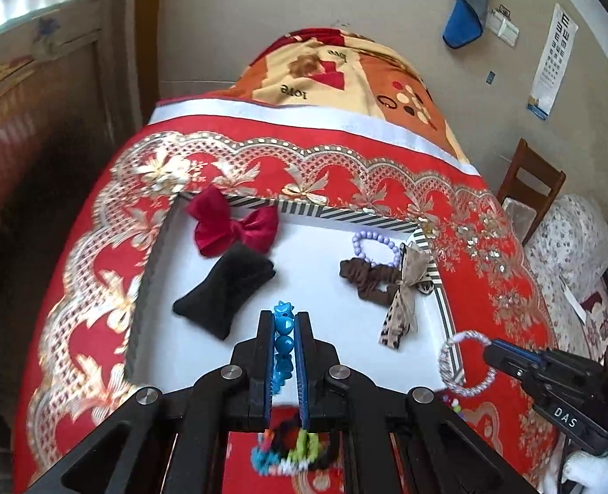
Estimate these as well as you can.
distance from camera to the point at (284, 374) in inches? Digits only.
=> 4.5
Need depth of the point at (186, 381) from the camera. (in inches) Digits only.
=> 8.1
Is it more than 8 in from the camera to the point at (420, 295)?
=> Yes.
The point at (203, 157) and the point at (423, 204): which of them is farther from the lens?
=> point at (423, 204)
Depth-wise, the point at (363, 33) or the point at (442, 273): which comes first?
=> point at (442, 273)
